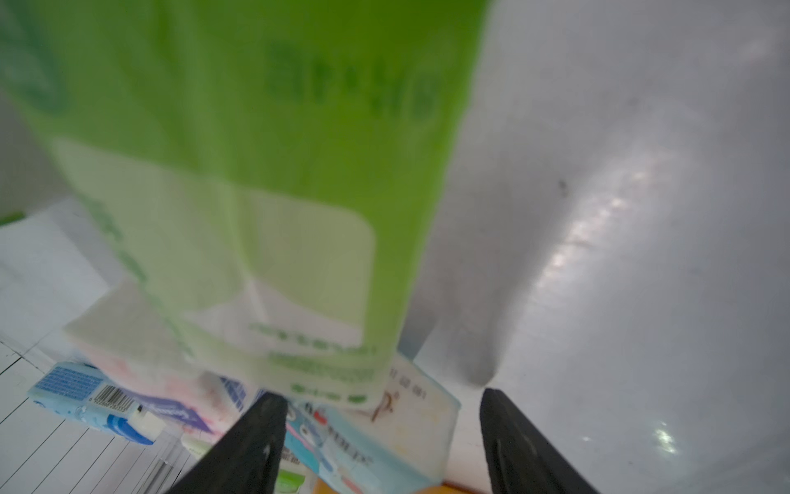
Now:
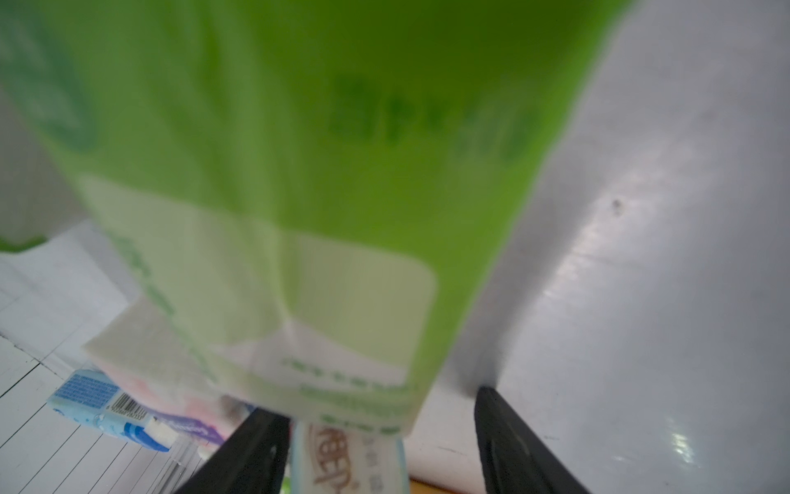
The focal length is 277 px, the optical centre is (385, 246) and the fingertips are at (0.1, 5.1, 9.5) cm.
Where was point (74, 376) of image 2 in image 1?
[56, 368]
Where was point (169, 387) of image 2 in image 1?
[148, 367]
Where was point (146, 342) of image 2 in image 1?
[124, 324]
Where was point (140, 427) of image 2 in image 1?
[124, 419]
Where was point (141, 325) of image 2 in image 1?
[122, 307]
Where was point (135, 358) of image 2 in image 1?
[115, 340]
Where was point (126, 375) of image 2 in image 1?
[105, 356]
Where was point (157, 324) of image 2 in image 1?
[138, 307]
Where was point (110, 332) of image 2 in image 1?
[90, 314]
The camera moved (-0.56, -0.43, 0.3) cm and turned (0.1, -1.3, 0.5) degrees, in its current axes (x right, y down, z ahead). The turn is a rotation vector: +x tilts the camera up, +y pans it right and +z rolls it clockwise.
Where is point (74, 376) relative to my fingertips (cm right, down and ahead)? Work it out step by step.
Same point in image 1: (56, 368)
Lens distortion: small
Without the rotation = (56, 368) rotated by (-0.1, 1.3, -0.5) degrees = (72, 368)
Shift in y = 368 - 376 = -8 px, too small to triangulate
Depth by eye: about 20.9 cm
Right of the camera: about -23.6 cm
Down from the camera: about 9.1 cm
From the fingertips = (right, down, depth) - fingertips = (-23.6, 9.1, 20.9) - (0.1, 5.1, 9.5) = (-23.7, 4.0, 11.4) cm
Between the fingers? no
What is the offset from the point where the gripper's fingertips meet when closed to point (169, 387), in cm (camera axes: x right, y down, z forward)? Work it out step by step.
Same point in image 1: (148, 367)
Lens distortion: small
Without the rotation = (148, 367) rotated by (-0.1, 1.3, -0.5) degrees = (160, 367)
Shift in y = 367 - 387 = -20 px
Pixels from centre = 367 - 246 = 121 px
Depth = (focal length * move down - pixels from centre * move ahead) / shift = (277 * (-0.43) - 121 * 0.3) / (-20) = (-119.11 - 36.3) / (-20) = -155.41 / (-20) = 7.8 cm
Right of the camera: about -6.1 cm
Down from the camera: about 3.7 cm
From the fingertips = (right, down, depth) - fingertips = (-6.1, 3.7, 7.8) - (0.1, 5.1, 9.5) = (-6.2, -1.4, -1.7) cm
Between the fingers? no
